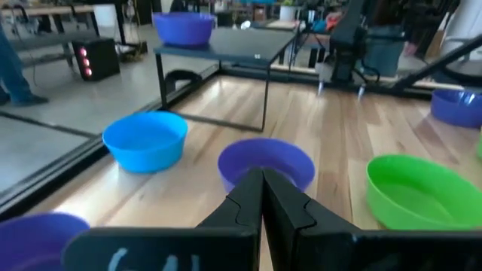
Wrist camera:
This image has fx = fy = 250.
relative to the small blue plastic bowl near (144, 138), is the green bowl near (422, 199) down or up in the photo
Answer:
down
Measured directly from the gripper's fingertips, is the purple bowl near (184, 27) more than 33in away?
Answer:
no
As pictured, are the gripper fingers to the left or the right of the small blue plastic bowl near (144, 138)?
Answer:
right
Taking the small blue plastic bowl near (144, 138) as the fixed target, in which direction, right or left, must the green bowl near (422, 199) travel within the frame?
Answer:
left
